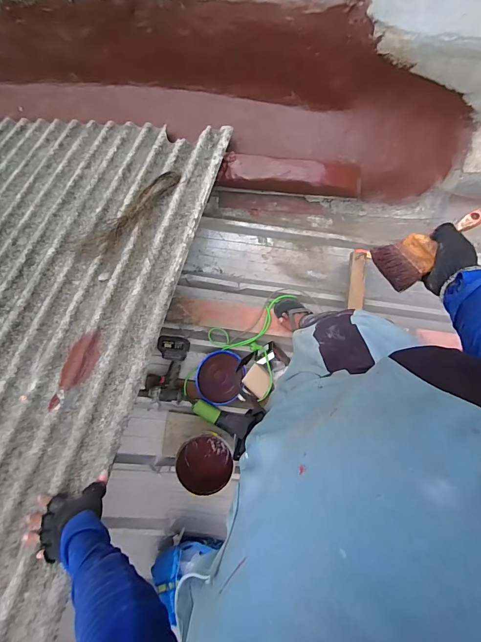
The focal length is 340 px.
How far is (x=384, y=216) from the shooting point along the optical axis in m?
1.472

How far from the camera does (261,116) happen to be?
1.312 m

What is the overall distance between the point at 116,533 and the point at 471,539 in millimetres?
1545

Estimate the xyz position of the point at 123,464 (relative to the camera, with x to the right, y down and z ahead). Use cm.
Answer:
(-47.2, 57.9, 139.7)

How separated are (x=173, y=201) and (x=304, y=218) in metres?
0.637

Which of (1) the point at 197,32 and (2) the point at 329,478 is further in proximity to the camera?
(1) the point at 197,32

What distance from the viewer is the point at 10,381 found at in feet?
2.637

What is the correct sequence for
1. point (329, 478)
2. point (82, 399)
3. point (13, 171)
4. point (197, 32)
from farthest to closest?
point (13, 171) → point (197, 32) → point (82, 399) → point (329, 478)

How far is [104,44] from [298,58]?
67.9cm

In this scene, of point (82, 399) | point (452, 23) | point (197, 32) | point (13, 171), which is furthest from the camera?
point (13, 171)

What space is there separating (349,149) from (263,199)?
0.379m

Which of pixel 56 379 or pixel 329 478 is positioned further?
pixel 56 379

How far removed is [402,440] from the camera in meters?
0.188

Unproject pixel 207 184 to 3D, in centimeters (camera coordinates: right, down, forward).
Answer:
(-10.2, -42.9, 108.5)

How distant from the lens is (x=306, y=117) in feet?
4.135

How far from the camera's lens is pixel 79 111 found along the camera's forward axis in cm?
139.5

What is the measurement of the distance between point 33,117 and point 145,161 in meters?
0.653

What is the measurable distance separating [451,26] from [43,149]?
1372 millimetres

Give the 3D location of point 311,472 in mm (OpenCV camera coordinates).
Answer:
(44, 95, 215)

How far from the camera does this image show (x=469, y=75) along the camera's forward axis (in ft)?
3.555

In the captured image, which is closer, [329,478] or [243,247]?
[329,478]

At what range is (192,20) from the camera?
1.055 m

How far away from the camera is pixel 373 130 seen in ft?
4.134
